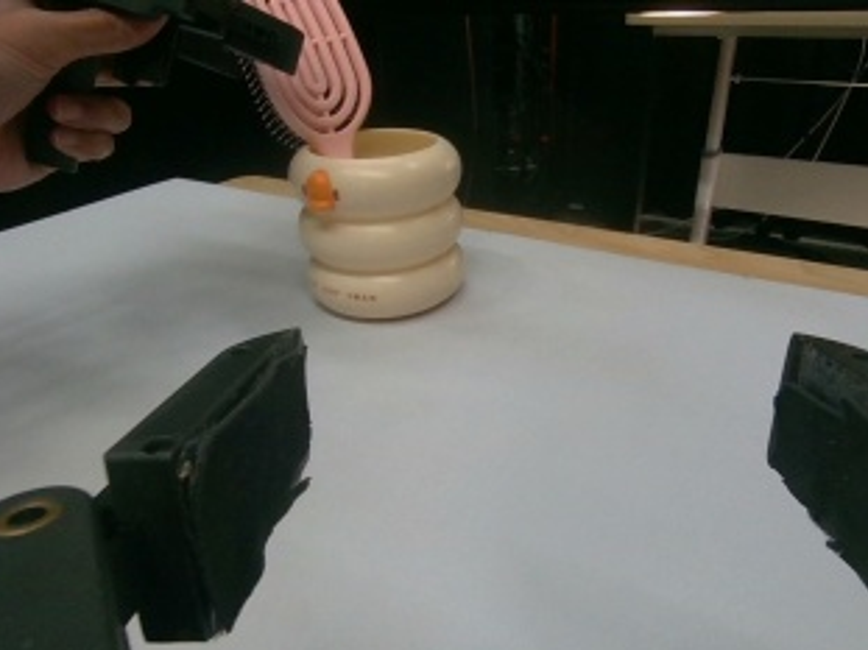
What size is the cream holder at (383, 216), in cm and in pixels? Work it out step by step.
Physical size ≈ 9.4 cm
Edges: (302, 227), (461, 219)
Size in pixels = sqrt((461 - 302)^2 + (227 - 219)^2) = 159 px
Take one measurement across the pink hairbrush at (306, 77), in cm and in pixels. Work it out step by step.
Physical size ≈ 6.2 cm
Edges: (257, 84), (368, 70)
Size in pixels = sqrt((368 - 257)^2 + (84 - 70)^2) = 112 px
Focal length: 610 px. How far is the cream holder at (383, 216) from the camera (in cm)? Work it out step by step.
Distance from the camera = focal length * physical size / size in pixels = 610 * 9.4 / 159 = 36.1 cm
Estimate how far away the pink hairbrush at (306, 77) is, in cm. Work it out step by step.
Distance from the camera = focal length * physical size / size in pixels = 610 * 6.2 / 112 = 33.8 cm
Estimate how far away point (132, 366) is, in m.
0.34
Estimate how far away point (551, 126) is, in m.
2.03
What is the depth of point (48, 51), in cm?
26.5
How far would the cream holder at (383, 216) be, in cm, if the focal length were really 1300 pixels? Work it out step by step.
Distance from the camera = focal length * physical size / size in pixels = 1300 * 9.4 / 159 = 76.9 cm
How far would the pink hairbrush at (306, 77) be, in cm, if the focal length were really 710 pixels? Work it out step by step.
Distance from the camera = focal length * physical size / size in pixels = 710 * 6.2 / 112 = 39.3 cm
